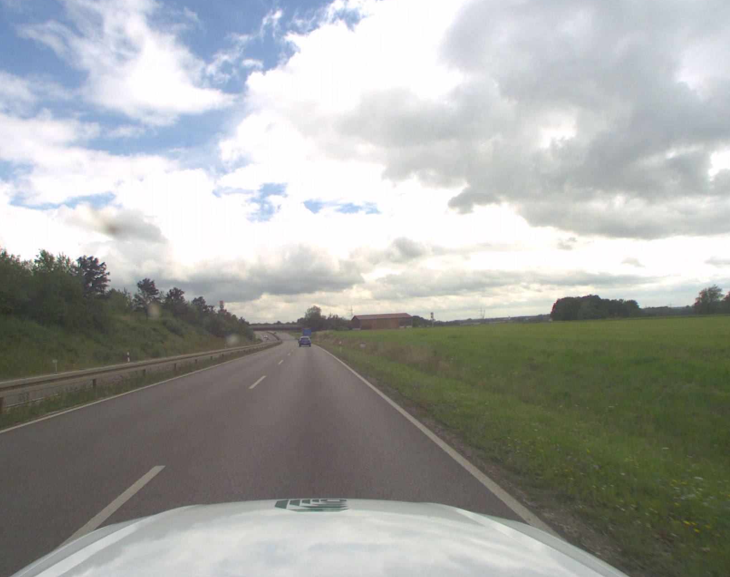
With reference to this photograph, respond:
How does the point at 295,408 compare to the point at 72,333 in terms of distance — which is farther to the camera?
the point at 72,333

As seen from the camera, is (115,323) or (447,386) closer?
(447,386)

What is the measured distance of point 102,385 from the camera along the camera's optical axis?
12.0 m

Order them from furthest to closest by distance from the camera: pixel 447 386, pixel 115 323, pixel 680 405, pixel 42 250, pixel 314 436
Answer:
pixel 115 323
pixel 42 250
pixel 447 386
pixel 680 405
pixel 314 436

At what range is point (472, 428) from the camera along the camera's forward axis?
683 centimetres

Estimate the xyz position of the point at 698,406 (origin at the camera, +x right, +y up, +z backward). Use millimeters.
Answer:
(5564, -2023, -8184)

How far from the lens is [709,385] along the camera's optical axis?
899 cm

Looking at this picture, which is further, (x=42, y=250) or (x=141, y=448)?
(x=42, y=250)

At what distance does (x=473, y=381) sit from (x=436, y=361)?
484 centimetres

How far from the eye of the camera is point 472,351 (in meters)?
20.8

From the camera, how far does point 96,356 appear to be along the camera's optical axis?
120 ft

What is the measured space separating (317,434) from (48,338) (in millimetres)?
38641

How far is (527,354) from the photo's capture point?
16.4 meters

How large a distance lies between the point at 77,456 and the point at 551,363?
42.3ft

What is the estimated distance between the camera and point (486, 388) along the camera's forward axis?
47.1 ft

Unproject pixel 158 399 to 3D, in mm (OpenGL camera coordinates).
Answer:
(-5250, -2758, -10308)

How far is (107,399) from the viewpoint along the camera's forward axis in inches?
410

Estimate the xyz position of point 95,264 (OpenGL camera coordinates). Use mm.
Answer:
(-34206, 3058, -51867)

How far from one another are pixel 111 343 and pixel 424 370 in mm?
37690

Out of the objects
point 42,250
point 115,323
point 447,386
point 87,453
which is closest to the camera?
point 87,453

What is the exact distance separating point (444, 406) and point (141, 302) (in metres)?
73.0

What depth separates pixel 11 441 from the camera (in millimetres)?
5989

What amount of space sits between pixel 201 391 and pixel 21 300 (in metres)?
32.4
